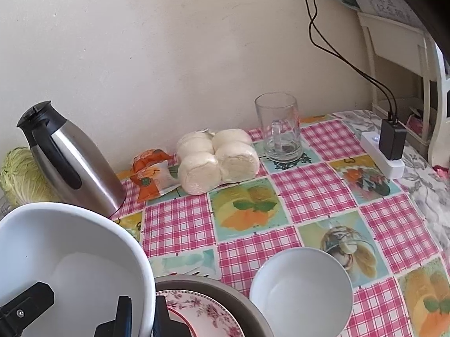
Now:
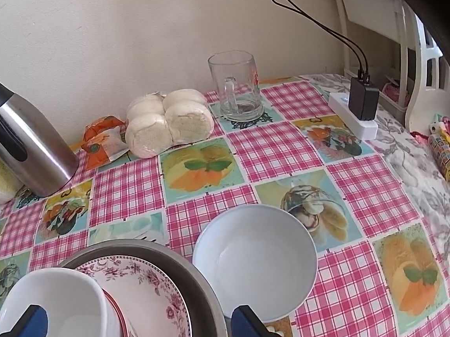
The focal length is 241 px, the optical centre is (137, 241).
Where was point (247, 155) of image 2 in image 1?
[290, 197]
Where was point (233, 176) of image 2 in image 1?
[278, 217]
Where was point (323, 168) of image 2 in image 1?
[356, 209]
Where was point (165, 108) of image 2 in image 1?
[215, 148]
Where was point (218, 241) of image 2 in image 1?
[269, 279]
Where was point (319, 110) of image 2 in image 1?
[352, 150]
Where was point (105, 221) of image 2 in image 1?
[158, 254]
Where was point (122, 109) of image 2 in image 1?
[169, 142]
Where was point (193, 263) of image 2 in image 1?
[250, 299]
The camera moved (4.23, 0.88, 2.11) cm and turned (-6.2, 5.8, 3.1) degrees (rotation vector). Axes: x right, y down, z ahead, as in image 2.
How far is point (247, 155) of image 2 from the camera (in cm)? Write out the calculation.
In image 1: (290, 197)
Lens distortion: too large to triangulate
Depth by eye ≈ 31.1 cm
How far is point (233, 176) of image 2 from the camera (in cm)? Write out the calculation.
In image 1: (278, 217)
Lens distortion: too large to triangulate
Depth by eye ≈ 30.4 cm
